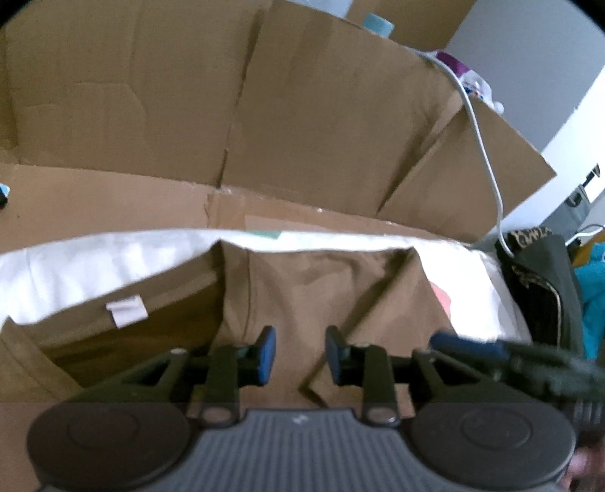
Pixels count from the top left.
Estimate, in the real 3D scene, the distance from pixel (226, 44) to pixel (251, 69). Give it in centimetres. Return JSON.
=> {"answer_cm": 3.4}
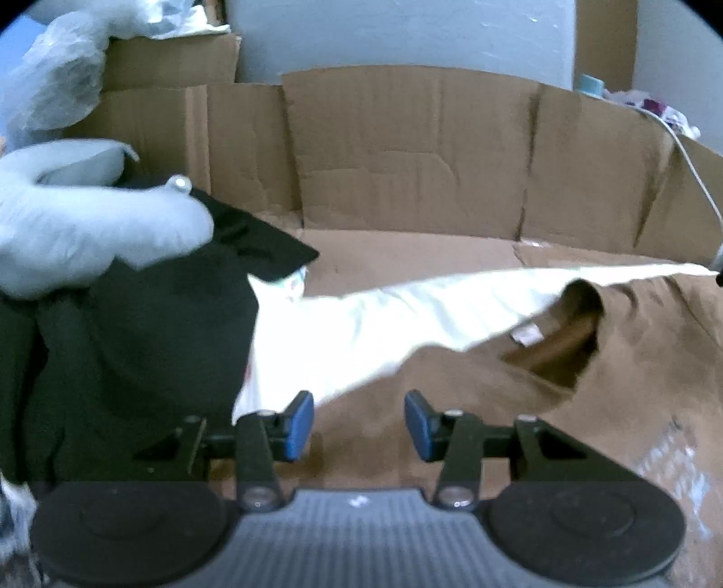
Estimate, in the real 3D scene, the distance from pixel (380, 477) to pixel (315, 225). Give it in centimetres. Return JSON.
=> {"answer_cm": 31.8}
